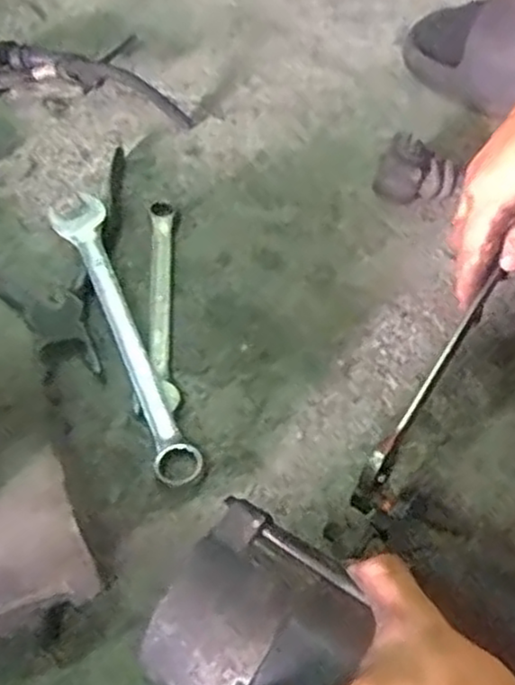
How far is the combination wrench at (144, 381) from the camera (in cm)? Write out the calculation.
Edge pixels: (70, 197), (190, 484)
Physical size across the view: about 20.0 cm
Size in the image = sqrt((190 - 70)^2 + (484 - 197)^2) = 311 px
Focal length: about 710 px
Depth = focal length * physical size / size in the image = 710 * 20.0 / 311 = 45.7 cm
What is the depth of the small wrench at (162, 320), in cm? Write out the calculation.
Edge pixels: (165, 202), (170, 410)
Physical size across the view: about 14.0 cm
Size in the image = sqrt((170 - 165)^2 + (410 - 202)^2) = 208 px
Depth = focal length * physical size / size in the image = 710 * 14.0 / 208 = 47.8 cm
